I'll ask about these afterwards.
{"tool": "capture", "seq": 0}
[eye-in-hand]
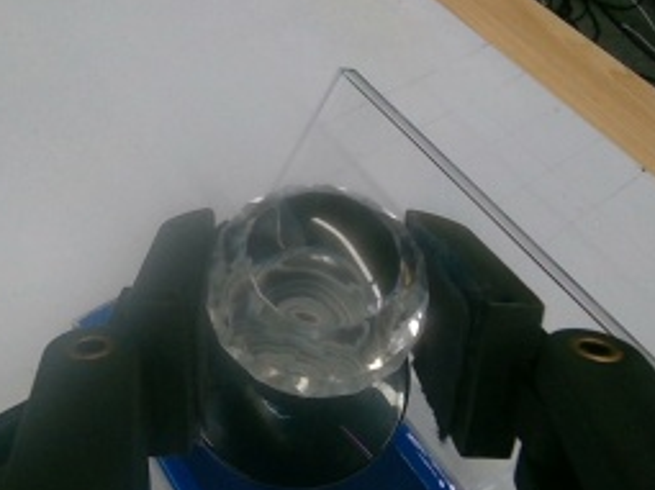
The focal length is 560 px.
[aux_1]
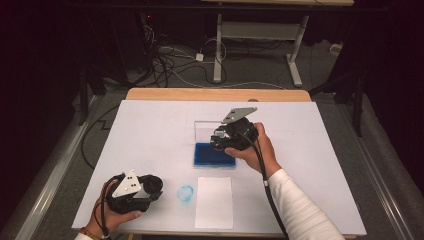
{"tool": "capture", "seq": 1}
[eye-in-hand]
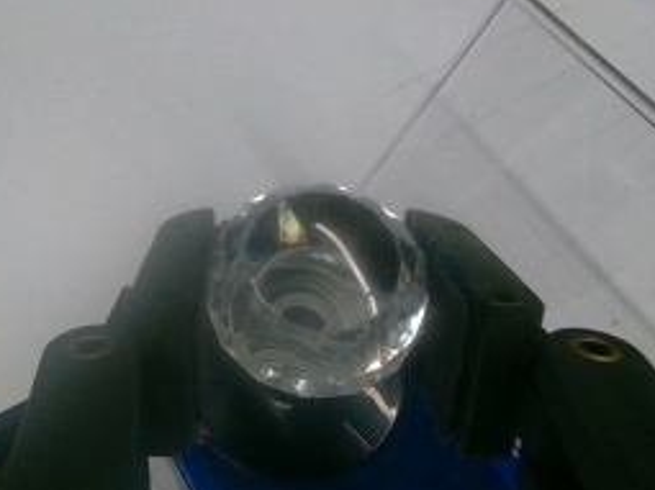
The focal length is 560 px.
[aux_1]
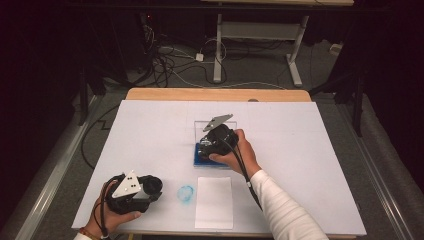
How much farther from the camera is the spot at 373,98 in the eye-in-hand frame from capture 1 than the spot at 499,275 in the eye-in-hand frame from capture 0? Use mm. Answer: 148
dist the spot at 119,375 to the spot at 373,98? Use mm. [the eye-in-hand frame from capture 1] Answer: 190
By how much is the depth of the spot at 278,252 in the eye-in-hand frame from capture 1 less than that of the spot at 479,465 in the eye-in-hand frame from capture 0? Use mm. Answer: 136
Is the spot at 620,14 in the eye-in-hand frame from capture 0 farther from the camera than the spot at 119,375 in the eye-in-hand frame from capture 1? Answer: yes
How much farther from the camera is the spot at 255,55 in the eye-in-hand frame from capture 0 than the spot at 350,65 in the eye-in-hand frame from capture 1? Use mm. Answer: 89
